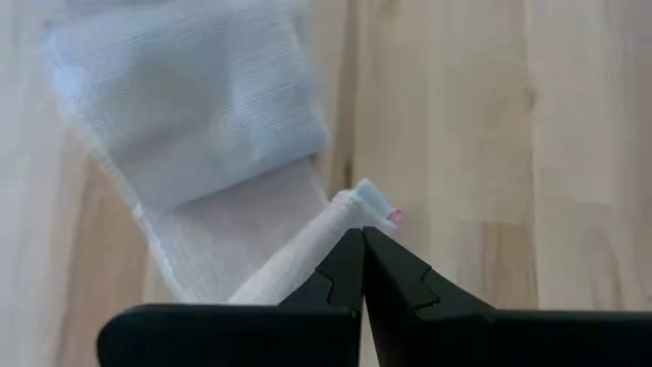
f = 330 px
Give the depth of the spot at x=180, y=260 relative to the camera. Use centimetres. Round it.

14 centimetres.

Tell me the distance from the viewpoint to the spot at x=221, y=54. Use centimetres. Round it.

13 centimetres.

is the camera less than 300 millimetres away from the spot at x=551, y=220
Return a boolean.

True

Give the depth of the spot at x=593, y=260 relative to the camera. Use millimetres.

162 millimetres.

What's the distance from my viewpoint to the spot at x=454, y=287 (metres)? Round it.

0.07 metres.

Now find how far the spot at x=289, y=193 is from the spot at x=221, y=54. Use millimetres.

62 millimetres.

